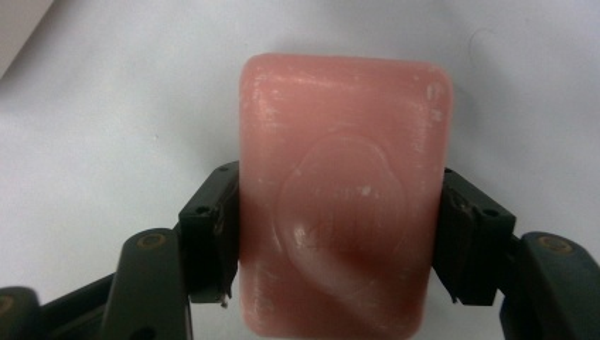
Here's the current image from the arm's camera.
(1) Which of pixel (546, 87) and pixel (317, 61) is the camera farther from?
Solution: pixel (546, 87)
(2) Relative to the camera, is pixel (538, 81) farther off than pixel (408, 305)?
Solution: yes
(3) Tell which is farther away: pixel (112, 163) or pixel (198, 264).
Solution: pixel (112, 163)
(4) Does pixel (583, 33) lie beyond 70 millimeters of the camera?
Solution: yes
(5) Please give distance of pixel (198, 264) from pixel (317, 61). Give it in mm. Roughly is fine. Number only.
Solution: 51
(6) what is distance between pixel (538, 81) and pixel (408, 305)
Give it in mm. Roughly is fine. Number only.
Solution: 83
